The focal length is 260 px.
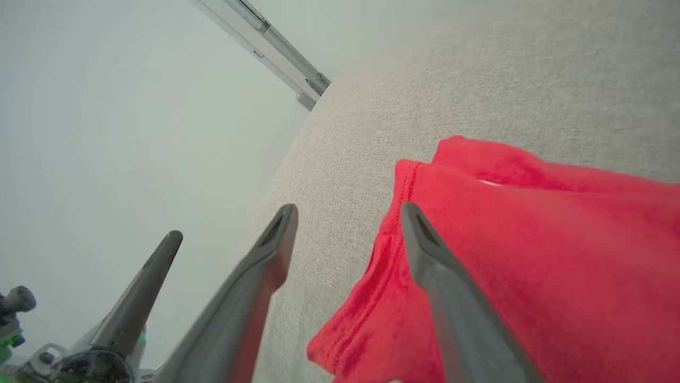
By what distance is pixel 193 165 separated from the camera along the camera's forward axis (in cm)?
77.4

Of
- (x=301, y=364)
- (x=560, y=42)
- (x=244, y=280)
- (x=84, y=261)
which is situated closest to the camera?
(x=244, y=280)

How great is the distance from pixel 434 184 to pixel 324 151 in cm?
24.2

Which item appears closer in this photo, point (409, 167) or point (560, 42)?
point (409, 167)

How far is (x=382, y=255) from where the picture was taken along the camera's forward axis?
0.16 m

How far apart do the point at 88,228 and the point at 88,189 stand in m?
0.10

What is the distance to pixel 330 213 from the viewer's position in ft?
0.94

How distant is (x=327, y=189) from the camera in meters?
0.31

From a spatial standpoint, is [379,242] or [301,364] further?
[301,364]

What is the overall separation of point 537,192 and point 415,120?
0.16 metres

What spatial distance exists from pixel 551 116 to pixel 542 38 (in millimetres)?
84

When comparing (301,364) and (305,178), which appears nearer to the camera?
(301,364)

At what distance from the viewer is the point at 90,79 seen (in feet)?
2.01

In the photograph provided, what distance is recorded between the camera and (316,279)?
10.06 inches

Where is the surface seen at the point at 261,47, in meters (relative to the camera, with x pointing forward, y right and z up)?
(0.984, -0.295, 0.535)

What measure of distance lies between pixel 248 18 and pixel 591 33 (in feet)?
3.43

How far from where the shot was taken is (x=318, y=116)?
1.521 feet

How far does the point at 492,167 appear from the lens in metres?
0.14

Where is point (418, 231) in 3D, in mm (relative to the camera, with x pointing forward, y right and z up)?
(90, 27, -15)

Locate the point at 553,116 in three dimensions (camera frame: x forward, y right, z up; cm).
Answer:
(16.1, 13.5, 4.5)

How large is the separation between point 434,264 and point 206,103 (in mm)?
907

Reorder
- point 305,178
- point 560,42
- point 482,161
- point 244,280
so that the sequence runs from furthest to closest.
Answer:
point 305,178, point 560,42, point 482,161, point 244,280

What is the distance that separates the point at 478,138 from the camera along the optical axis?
19.4 cm
